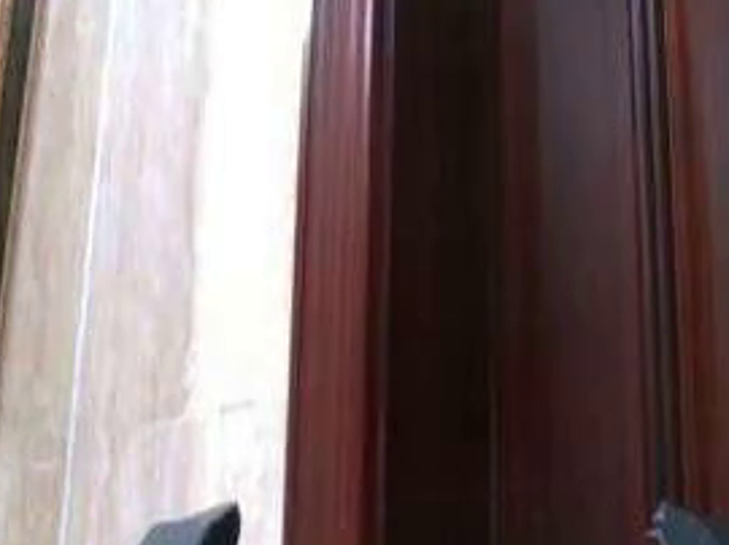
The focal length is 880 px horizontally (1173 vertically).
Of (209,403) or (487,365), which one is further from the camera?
(209,403)

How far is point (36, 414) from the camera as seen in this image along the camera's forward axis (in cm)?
83.6

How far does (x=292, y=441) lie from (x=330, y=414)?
3.3 centimetres

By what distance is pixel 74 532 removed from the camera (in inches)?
31.44

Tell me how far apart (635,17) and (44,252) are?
1.910 ft

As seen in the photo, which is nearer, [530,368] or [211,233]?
[530,368]

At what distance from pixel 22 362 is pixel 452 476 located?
0.462 meters

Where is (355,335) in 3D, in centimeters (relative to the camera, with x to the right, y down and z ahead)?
(-0.5, 2.7, 52.3)

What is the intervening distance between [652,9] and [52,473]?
0.611 meters

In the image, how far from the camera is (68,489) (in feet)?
2.690

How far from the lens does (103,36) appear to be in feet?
3.061

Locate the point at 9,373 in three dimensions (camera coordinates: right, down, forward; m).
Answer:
(-0.317, 0.067, 0.807)

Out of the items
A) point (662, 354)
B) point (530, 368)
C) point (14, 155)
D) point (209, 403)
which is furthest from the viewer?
point (14, 155)

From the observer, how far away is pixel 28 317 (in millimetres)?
832

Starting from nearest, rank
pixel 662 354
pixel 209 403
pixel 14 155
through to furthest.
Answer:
pixel 662 354
pixel 209 403
pixel 14 155

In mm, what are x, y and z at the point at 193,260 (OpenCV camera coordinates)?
(-138, -9, 722)

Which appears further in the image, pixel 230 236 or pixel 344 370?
pixel 230 236

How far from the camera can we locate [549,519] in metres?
0.523

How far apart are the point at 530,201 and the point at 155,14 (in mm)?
453

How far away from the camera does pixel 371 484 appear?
0.507 meters

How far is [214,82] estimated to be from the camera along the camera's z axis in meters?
0.746

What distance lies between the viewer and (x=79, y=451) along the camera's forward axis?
81.7cm

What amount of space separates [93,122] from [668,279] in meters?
0.629
